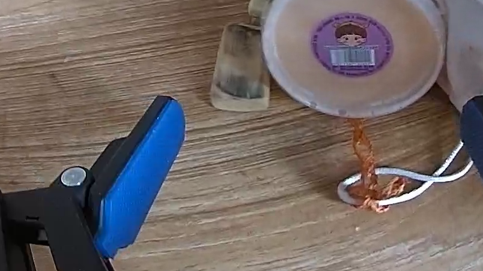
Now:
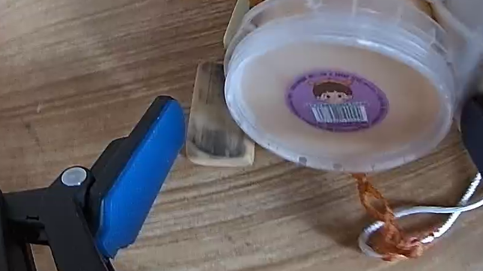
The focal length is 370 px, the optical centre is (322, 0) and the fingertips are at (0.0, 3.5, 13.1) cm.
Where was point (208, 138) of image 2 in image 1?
[232, 82]
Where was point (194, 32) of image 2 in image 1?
[219, 4]
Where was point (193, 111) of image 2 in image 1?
[218, 62]
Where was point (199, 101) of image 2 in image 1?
[225, 54]
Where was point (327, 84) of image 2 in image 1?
[348, 26]
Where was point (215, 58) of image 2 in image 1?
[240, 22]
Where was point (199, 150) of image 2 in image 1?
[223, 92]
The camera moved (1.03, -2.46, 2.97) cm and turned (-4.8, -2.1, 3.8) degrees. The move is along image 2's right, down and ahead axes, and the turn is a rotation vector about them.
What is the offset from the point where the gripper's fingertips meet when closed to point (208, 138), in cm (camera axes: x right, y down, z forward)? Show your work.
Same point in image 1: (232, 82)
Lens distortion: too large to triangulate
Depth by eye ≈ 11.8 cm
Right of the camera ≈ -4.0 cm
Down from the camera ≈ 4.8 cm
Offset = (right, down, depth) - fingertips = (-4.0, 4.8, 11.8) - (0.0, 3.5, 13.1) = (-4.0, 1.3, -1.3) cm
Between the fingers? maybe
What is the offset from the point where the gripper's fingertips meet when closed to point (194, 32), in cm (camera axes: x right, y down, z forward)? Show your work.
Same point in image 1: (219, 4)
Lens distortion: small
With the camera's turn undone = (219, 4) rotated by (4.8, 2.1, -3.8) degrees = (233, -21)
Parallax in y = -21 - 32 = -53 px
Pixels from centre = -21 - 0 = -21 px
Depth = (focal length * move down - pixels from centre * move ahead) / parallax = (370 * (-2.46) - (-21) * 2.97) / (-53) = (-910.2 - (-62.37)) / (-53) = -847.83 / (-53) = 16.0 cm
Right of the camera ≈ -5.8 cm
Down from the camera ≈ 1.4 cm
Offset = (right, down, depth) - fingertips = (-5.8, 1.4, 16.0) - (0.0, 3.5, 13.1) = (-5.8, -2.1, 2.9) cm
Between the fingers? no
